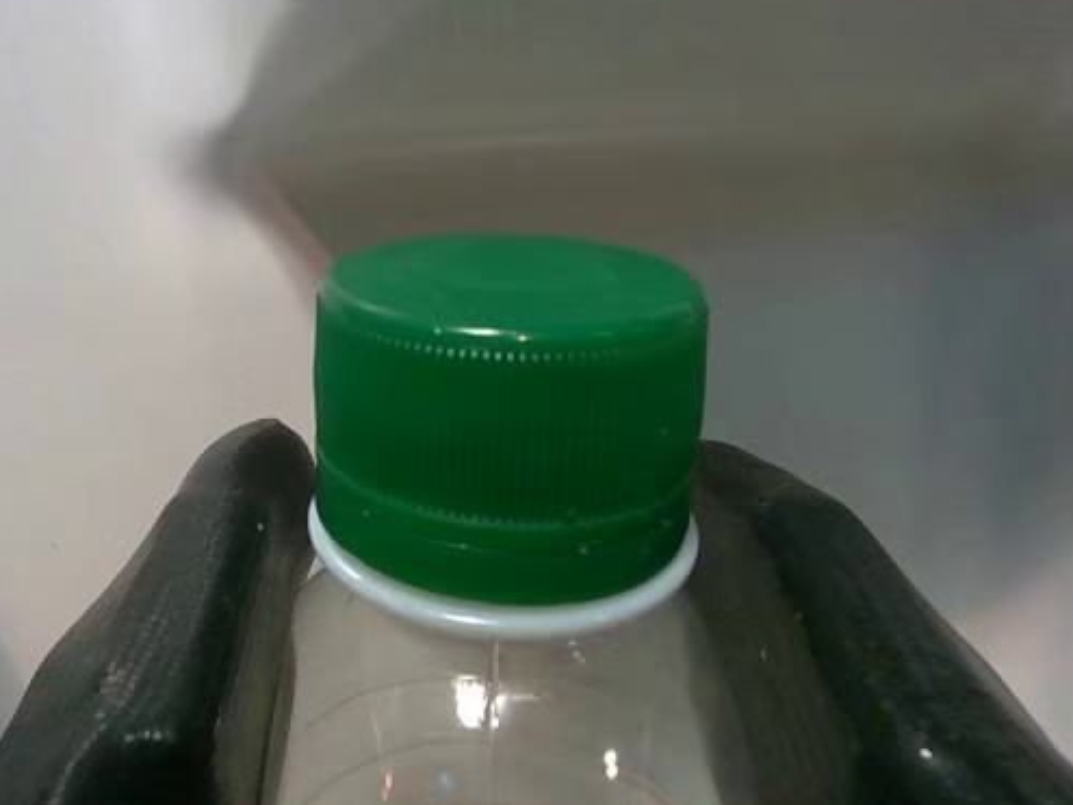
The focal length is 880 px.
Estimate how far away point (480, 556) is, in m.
0.065
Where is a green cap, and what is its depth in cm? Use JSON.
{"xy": [510, 417], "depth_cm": 6.0}
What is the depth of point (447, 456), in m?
0.062
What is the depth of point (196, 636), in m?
0.062
